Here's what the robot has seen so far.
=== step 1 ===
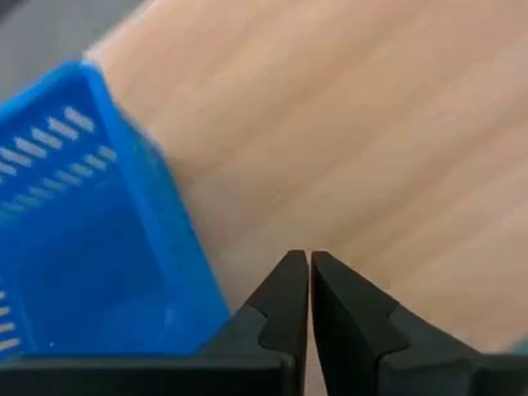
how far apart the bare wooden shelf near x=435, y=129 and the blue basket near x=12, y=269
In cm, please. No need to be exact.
Around 20 centimeters.

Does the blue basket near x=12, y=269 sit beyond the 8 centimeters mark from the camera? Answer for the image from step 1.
Yep

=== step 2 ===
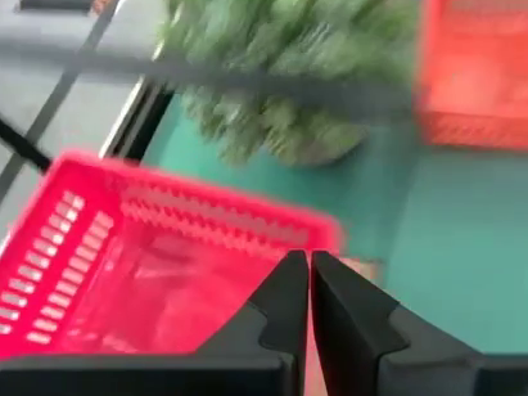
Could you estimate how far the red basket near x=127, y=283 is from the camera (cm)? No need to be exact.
Roughly 24 centimeters.

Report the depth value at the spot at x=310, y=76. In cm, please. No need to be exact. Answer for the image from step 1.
I'd say 17 centimeters.

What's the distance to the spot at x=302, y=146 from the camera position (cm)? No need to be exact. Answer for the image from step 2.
Maybe 23 centimeters.

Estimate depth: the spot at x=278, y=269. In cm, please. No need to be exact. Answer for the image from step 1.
9 centimeters, roughly.

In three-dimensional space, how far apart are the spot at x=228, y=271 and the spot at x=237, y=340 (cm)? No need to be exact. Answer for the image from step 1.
About 12 centimeters, straight-line.

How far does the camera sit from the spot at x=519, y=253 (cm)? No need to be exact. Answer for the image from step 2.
I'd estimate 24 centimeters.

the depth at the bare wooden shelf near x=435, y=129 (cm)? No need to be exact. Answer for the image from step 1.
It's 16 centimeters away.

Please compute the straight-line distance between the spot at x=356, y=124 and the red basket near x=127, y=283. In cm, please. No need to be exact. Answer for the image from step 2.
The distance is about 16 centimeters.

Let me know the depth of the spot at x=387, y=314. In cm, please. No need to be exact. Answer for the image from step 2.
The depth is 7 centimeters.

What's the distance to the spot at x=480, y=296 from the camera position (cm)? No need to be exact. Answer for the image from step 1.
15 centimeters from the camera.

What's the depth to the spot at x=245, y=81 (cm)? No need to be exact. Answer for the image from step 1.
18 centimeters from the camera.

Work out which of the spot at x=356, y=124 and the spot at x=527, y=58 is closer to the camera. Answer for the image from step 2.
The spot at x=356, y=124 is closer.

